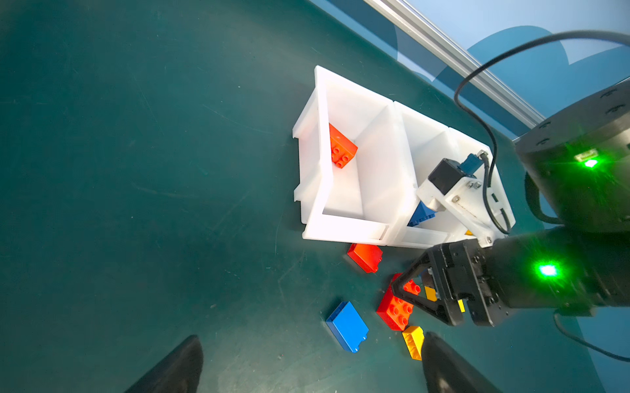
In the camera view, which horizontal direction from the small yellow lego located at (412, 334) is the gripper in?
left
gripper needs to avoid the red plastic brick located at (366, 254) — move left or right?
left
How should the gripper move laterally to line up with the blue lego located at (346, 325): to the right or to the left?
right
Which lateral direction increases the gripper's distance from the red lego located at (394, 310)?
left
